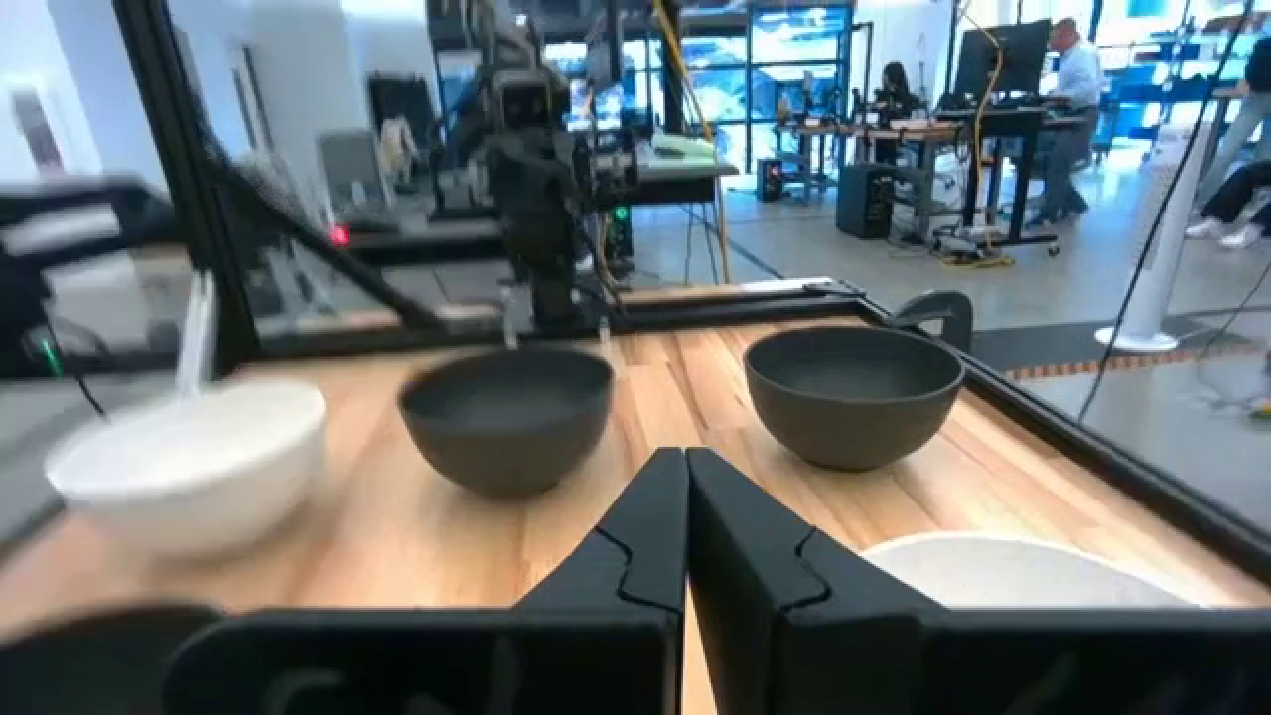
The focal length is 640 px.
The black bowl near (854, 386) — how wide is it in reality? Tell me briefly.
Looks like 0.130 meters.

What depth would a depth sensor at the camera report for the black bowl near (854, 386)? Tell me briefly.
The depth is 0.522 meters.

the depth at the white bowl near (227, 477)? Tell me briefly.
I'd estimate 0.358 meters.

